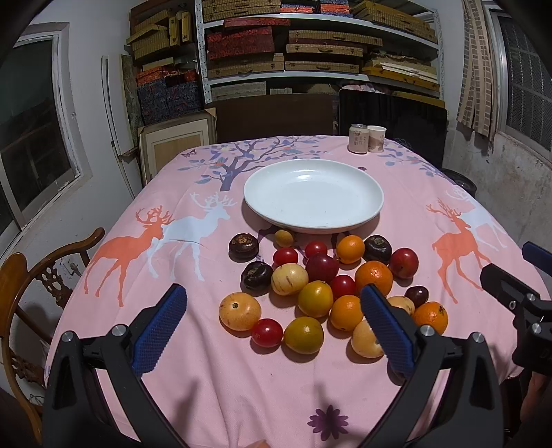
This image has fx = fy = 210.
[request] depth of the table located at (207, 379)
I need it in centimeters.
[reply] Roughly 15.5 centimeters.
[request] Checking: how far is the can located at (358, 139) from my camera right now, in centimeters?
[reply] 58.5 centimeters from the camera.
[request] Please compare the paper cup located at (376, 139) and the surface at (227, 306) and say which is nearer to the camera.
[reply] That would be the surface at (227, 306).
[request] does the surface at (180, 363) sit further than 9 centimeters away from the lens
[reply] yes
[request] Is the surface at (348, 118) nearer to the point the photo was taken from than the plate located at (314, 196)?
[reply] no
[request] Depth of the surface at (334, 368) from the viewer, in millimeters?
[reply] Depth: 163 millimeters.
